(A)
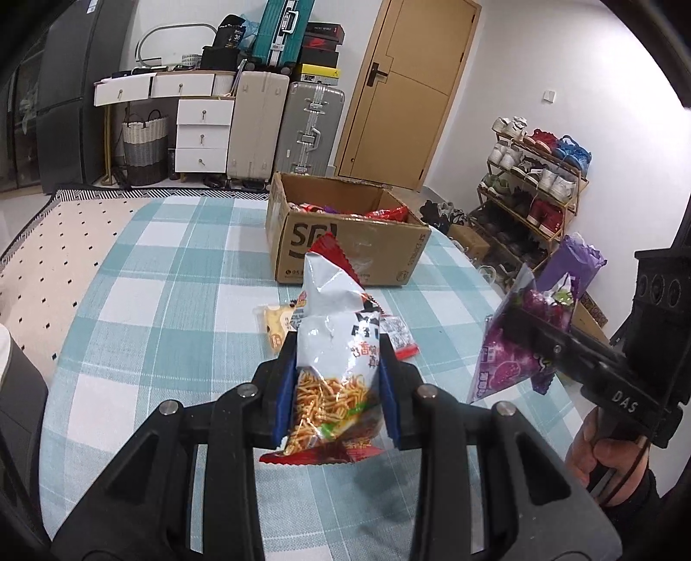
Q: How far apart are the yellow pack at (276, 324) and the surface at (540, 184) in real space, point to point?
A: 2.14 m.
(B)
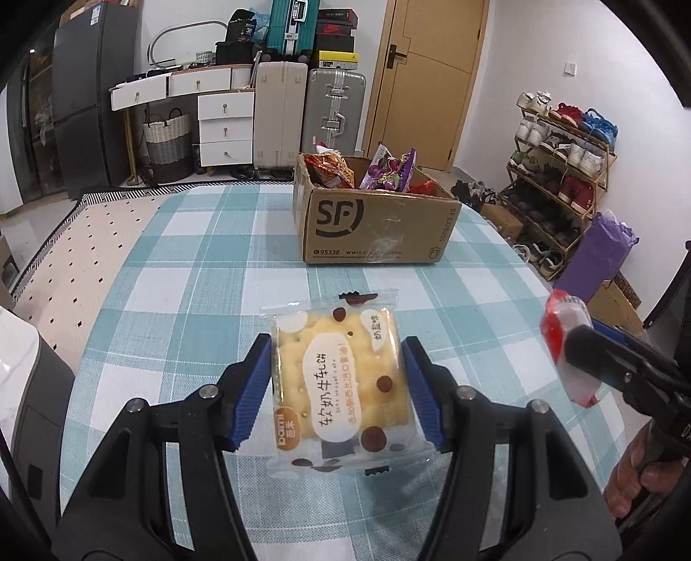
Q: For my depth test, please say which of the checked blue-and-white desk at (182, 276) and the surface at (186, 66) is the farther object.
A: The surface at (186, 66).
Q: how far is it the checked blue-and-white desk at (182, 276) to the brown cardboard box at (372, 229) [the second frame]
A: 0.31 m.
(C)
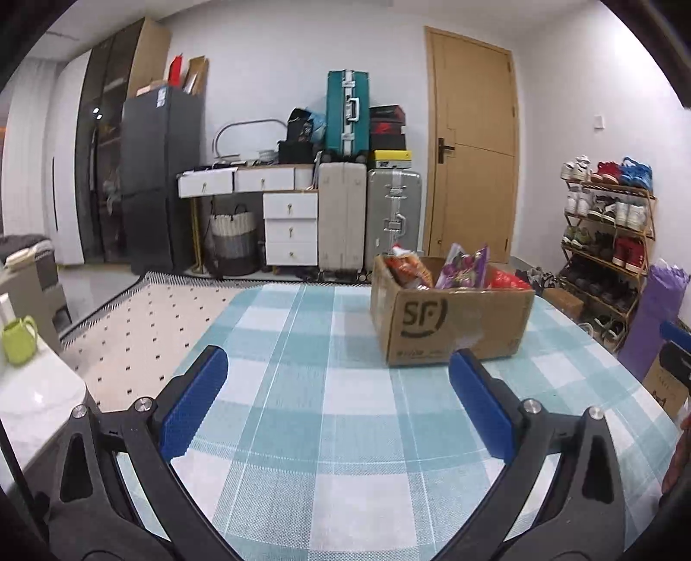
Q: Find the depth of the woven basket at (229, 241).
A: 2.17 m.
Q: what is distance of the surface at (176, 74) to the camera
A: 1.76 m.
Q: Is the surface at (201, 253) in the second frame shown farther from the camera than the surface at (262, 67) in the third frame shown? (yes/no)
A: No.
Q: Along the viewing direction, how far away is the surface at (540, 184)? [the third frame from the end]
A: 1.53 m.
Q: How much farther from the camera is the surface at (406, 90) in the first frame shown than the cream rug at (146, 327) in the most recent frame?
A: 1.12 m.
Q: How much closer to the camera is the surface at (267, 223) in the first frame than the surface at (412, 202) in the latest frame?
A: 1.55 m.
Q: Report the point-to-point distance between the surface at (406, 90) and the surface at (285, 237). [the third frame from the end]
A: 3.06 m.
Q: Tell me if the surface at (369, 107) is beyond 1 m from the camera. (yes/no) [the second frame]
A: Yes.
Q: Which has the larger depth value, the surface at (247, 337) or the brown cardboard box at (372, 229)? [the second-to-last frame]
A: The brown cardboard box at (372, 229).
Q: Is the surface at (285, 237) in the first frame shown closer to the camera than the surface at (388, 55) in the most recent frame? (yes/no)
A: Yes.
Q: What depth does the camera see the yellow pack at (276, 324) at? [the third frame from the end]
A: 0.35 m.
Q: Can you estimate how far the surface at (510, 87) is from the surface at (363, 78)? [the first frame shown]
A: 1.67 m.
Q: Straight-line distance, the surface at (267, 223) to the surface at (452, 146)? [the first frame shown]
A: 3.26 m.
